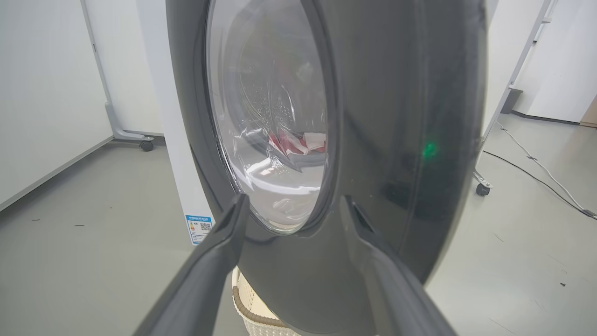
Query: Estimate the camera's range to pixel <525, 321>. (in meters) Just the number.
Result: 0.56
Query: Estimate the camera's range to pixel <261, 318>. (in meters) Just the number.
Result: 0.38
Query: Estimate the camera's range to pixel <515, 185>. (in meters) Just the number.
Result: 1.21
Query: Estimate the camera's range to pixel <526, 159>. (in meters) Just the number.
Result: 1.55
